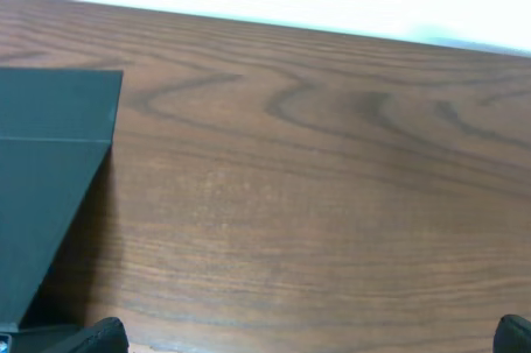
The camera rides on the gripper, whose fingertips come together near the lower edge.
sideways offset the lid at [23, 118] vs gripper
In m, please.
left 0.275
Distance the end effector must still advance to draw even with the lid at [23, 118] in m? Number only.
0.294
